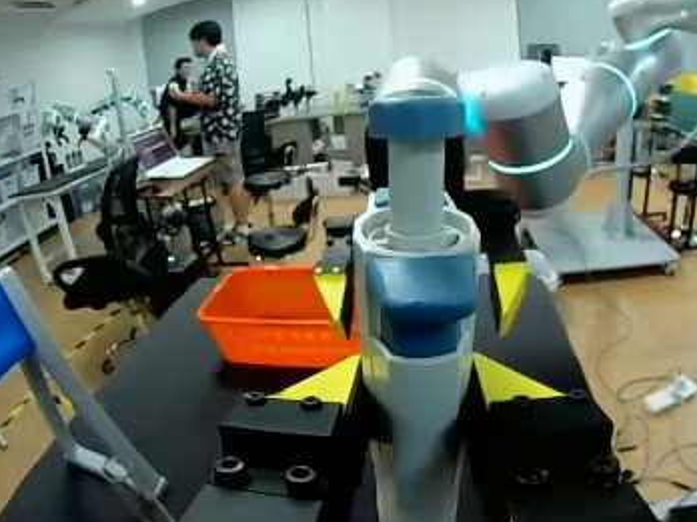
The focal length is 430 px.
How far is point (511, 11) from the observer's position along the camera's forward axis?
4194 millimetres

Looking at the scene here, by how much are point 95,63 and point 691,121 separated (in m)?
6.386

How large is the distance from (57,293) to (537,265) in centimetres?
319.6

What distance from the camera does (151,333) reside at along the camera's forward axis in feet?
2.313

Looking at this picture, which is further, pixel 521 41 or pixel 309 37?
pixel 309 37

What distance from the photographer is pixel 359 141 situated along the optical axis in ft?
12.465

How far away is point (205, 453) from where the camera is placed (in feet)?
1.498

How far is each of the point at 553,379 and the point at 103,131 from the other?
2.852 meters

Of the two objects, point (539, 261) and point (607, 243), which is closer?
point (539, 261)

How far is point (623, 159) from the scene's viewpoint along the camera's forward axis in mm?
1954

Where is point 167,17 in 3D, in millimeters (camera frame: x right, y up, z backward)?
(-2797, 3383, -5055)

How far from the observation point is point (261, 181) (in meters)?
2.686

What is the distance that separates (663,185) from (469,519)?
3915mm

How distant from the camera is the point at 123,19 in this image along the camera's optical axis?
4.826 meters

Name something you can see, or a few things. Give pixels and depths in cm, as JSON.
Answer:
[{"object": "pipette", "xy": [419, 381], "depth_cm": 9.1}]

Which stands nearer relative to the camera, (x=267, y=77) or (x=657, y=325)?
(x=657, y=325)

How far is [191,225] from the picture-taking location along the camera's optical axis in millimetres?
2747

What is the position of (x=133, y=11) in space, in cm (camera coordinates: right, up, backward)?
(-316.5, 327.0, -461.8)
